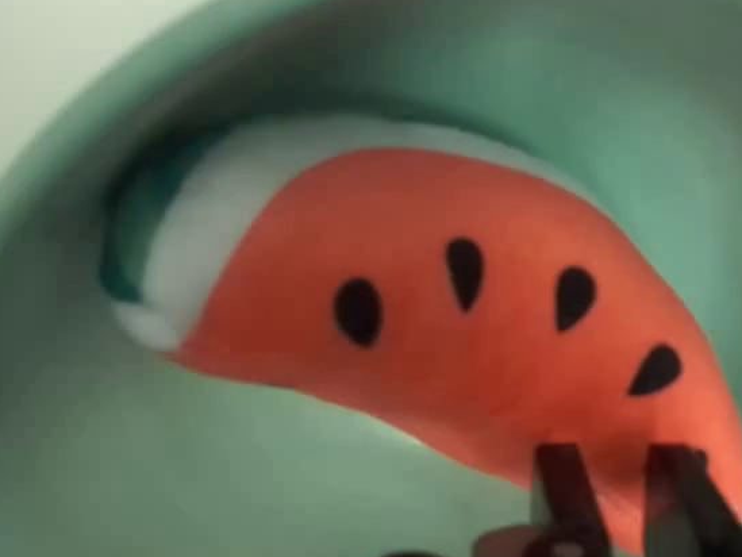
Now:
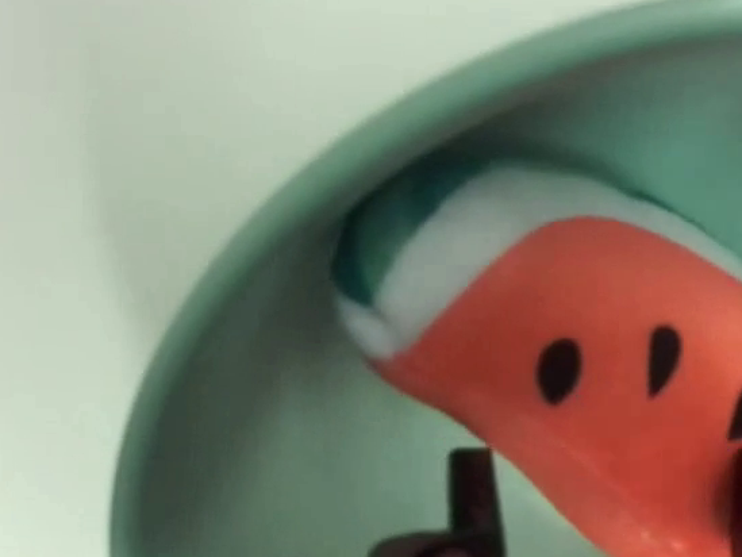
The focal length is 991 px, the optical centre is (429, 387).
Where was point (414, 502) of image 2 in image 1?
[290, 464]
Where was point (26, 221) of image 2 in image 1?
out of view
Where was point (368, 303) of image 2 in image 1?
[138, 299]
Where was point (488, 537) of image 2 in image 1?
on the gripper
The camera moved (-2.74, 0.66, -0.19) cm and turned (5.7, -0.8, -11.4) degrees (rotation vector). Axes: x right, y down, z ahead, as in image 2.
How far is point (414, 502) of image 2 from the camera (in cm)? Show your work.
In image 1: (290, 464)
Lens distortion: small
Without the rotation = (290, 464) rotated by (-5.7, 0.8, 11.4) degrees = (280, 535)
Parallax in x = 280 - 414 = -134 px
Pixels from centre = 280 - 429 = -149 px
Depth = (focal length × move right - pixels from centre × move ahead) / parallax = (991 × (-2.74) - (-149) × (-0.19)) / (-134) = (-2715.34 - 28.31) / (-134) = -2743.65 / (-134) = 20.5 cm
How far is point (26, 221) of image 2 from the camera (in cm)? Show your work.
In image 1: out of view, so can't triangulate
Depth by eye ≈ 19.9 cm
